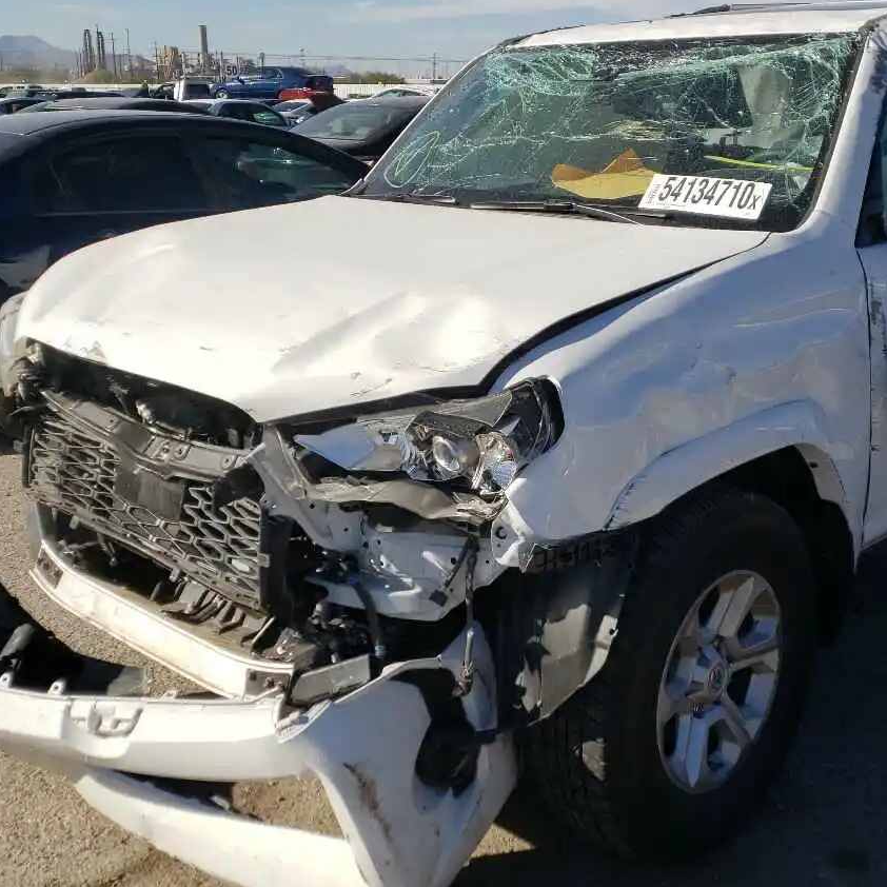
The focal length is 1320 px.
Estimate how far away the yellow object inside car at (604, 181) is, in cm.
373.2
